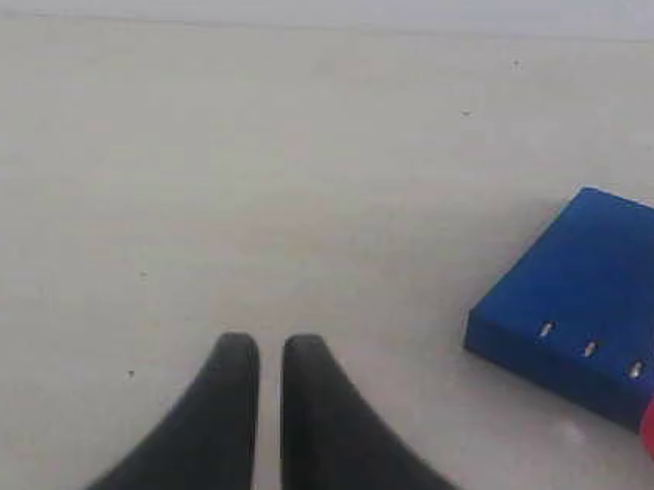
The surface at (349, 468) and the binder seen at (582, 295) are 31.3 centimetres apart.
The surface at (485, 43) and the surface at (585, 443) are 40.4 centimetres apart.
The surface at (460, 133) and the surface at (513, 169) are 5.2 centimetres apart.
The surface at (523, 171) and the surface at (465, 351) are 16.8 centimetres apart.
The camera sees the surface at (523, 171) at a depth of 49.4 centimetres.
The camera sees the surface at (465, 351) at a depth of 37.1 centimetres.
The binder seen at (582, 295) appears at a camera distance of 36.8 centimetres.
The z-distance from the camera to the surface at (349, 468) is 7.7 centimetres.
